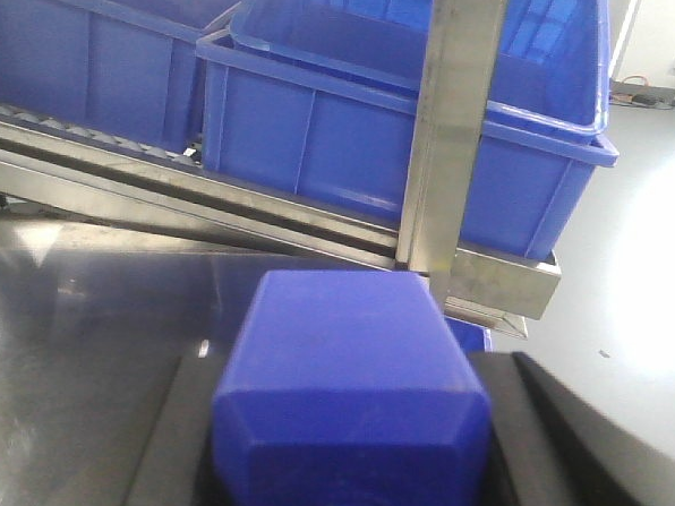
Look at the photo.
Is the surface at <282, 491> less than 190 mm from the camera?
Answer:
Yep.
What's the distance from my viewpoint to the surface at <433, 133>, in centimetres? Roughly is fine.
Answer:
Roughly 53 cm.
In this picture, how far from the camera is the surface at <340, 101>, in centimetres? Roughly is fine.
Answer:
Roughly 60 cm.
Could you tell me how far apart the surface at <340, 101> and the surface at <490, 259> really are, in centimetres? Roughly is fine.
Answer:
Roughly 24 cm.
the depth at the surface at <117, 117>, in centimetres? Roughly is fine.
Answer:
Roughly 71 cm.
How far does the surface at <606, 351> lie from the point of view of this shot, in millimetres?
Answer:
Roughly 1533 mm.
